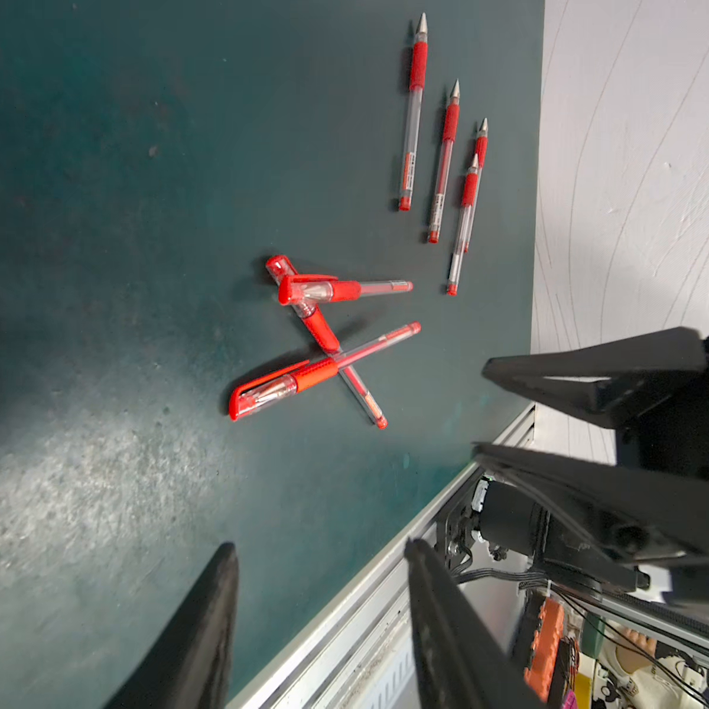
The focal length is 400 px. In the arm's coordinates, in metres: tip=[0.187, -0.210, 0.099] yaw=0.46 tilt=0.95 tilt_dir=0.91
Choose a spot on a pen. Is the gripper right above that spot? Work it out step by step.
Pen: at (452, 107)
Spot straight below the gripper: (136, 467)
Offset right in the picture ≈ 0.277 m
Offset up in the picture ≈ 0.209 m
Picture right, in the arm's axes = (cos(yaw), sin(yaw)) = (cos(0.46), sin(0.46)) = (0.896, 0.444)
Picture up, in the arm's axes = (-sin(yaw), cos(yaw)) = (-0.444, 0.896)
Move = offset right × picture right + offset up × picture up = 0.277 × (0.896, 0.444) + 0.209 × (-0.444, 0.896) = (0.155, 0.310) m
New position = tip + move = (0.187, -0.210) + (0.155, 0.310) = (0.342, 0.100) m
Length of the move = √(0.155² + 0.310²) = 0.347 m
Lined up (within 0.02 m)? 0.347 ≥ 0.02, so no
